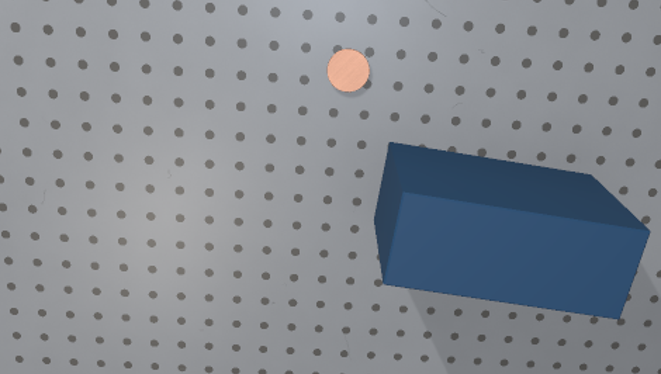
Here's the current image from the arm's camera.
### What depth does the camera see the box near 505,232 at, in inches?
I'd estimate 12.6 in.

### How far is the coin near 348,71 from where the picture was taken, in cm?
Its depth is about 37.9 cm.

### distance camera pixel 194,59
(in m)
0.380 m.

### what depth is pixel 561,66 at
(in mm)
Looks like 381 mm.

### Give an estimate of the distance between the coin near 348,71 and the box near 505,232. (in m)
Estimated: 0.118 m.

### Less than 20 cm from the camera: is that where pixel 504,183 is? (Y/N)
N.

